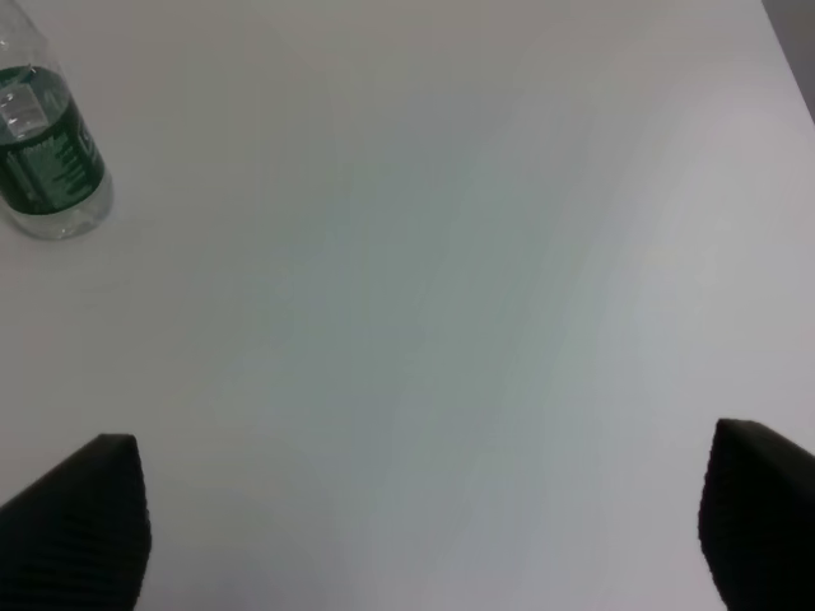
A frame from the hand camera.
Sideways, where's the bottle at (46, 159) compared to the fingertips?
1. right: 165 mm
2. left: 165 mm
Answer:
2.
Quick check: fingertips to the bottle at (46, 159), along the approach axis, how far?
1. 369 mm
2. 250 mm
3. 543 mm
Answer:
2.
